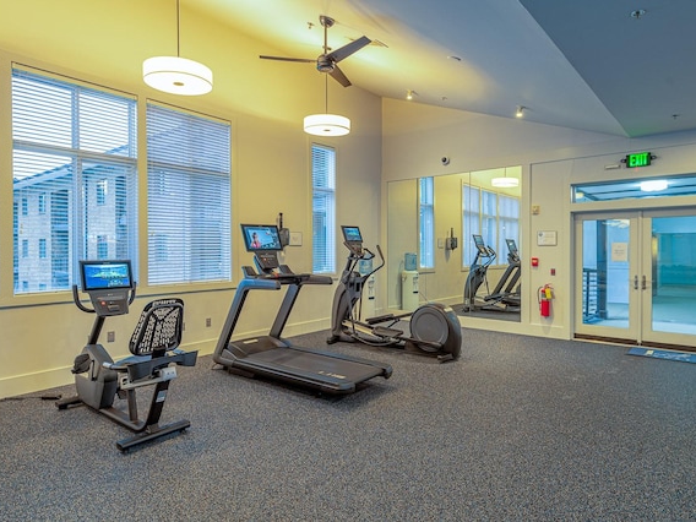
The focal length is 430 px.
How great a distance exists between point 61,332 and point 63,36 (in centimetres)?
307

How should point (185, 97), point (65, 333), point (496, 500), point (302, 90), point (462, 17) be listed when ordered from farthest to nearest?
point (302, 90) > point (185, 97) > point (65, 333) > point (462, 17) > point (496, 500)

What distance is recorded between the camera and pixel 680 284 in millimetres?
5815

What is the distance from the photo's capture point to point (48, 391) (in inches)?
169

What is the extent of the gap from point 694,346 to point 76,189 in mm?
7762

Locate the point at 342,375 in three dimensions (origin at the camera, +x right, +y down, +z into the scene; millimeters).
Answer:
(-52, 1086, 4106)

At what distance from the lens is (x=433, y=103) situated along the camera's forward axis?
7.31 meters

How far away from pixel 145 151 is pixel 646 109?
5689mm

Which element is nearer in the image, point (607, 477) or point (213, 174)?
point (607, 477)

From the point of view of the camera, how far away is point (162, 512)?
89.5 inches

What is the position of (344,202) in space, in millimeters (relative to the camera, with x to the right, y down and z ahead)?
(-54, -1047, 7777)

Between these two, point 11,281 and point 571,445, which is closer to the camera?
point 571,445

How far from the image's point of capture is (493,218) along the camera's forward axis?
9.51 m

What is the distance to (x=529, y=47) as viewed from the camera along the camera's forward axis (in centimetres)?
381

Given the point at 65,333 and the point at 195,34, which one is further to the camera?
the point at 195,34

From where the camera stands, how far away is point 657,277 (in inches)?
236

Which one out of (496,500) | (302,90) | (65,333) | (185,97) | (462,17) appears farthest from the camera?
(302,90)

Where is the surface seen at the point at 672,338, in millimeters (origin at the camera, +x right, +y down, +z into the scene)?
(4409, 1057, 5874)

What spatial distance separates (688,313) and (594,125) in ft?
9.18

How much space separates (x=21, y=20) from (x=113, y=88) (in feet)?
3.06

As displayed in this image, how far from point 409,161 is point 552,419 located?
5.72 m

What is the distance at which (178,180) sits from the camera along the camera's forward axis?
18.1ft

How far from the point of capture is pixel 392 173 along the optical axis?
27.7 feet
